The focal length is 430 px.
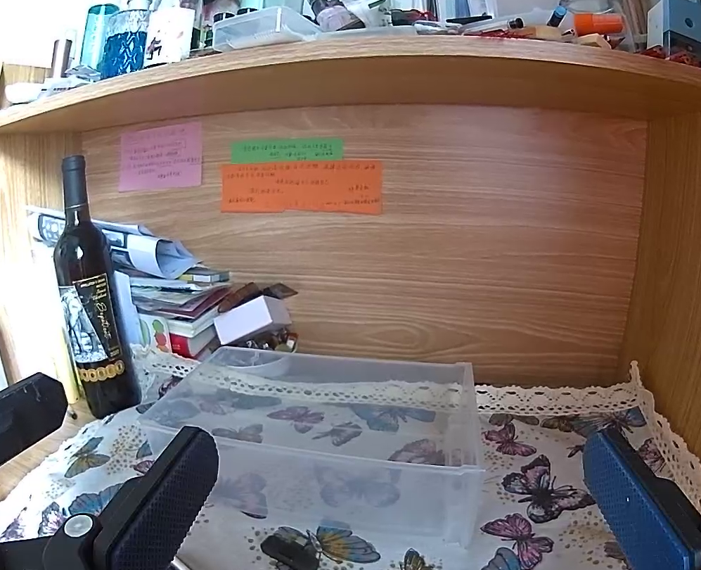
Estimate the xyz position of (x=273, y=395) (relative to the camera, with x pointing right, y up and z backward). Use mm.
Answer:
(-87, -122, -472)

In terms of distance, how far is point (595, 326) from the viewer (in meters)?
0.473

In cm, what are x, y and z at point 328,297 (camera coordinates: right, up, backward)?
(-2.8, -1.5, -54.1)

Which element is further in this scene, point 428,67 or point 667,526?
point 428,67

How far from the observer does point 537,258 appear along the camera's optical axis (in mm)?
473

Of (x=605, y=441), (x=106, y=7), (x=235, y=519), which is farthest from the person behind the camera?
(x=106, y=7)

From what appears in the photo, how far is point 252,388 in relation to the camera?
1.530ft

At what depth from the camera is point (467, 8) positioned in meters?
0.389

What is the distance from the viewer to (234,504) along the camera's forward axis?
29.9cm

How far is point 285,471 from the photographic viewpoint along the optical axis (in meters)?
0.274

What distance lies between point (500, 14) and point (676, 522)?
538mm

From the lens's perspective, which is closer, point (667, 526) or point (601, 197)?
point (667, 526)

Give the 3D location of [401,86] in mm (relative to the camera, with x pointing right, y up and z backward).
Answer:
(43, 181, -367)

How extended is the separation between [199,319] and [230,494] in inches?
9.18

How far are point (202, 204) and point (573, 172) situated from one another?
461 mm

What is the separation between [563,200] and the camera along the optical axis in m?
0.449

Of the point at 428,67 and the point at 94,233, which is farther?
the point at 94,233

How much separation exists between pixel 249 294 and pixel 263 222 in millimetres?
96

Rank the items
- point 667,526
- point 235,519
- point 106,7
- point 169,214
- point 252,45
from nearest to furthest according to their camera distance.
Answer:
point 667,526, point 252,45, point 235,519, point 106,7, point 169,214

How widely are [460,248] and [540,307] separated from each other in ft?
0.396

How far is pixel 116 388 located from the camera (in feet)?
1.413

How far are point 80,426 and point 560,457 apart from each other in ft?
1.677

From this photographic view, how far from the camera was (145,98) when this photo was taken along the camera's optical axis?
1.162 feet
